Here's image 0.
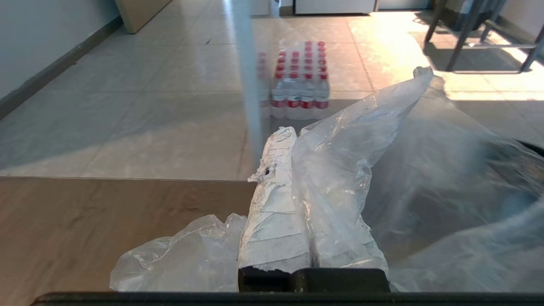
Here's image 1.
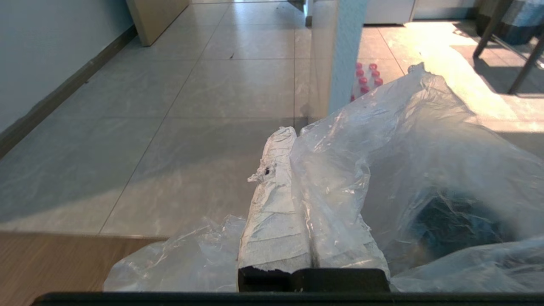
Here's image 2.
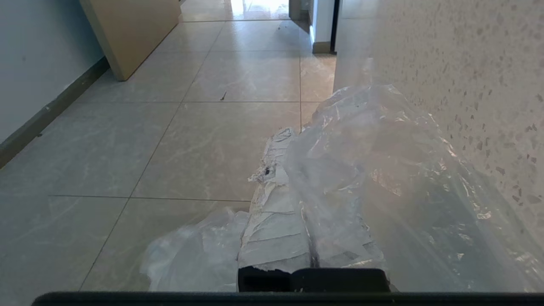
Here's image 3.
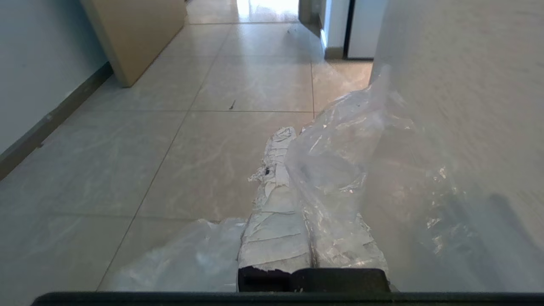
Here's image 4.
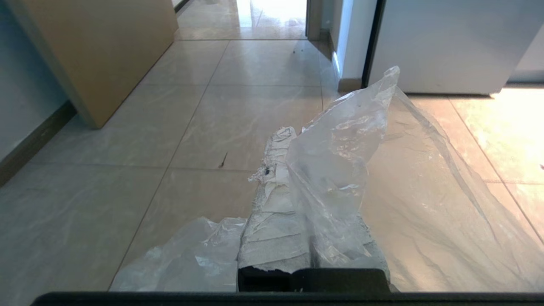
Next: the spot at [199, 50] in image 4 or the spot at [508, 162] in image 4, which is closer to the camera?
the spot at [508, 162] in image 4
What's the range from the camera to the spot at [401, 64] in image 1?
1.61 m
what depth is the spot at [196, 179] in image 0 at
1.01 m
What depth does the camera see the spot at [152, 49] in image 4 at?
1.66 m
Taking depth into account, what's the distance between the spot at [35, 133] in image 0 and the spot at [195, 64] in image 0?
0.88 m
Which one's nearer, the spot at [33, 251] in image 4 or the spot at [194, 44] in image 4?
the spot at [33, 251] in image 4
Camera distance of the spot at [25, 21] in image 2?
1.21 m
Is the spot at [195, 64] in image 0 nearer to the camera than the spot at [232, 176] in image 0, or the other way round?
the spot at [232, 176] in image 0
